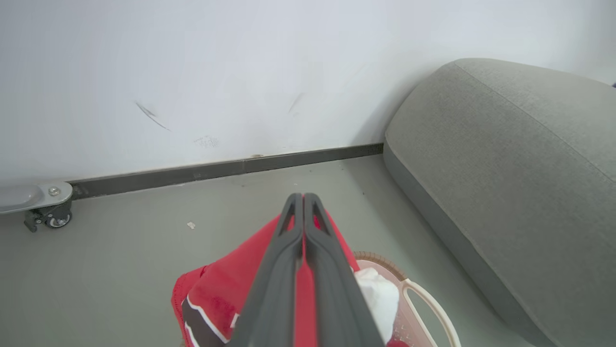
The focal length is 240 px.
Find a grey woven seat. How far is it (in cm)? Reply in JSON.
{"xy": [505, 169], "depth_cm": 38.2}
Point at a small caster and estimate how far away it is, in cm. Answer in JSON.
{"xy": [53, 219], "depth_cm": 36.9}
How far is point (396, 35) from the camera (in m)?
0.453
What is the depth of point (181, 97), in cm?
38.0
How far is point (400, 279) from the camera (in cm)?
31.3
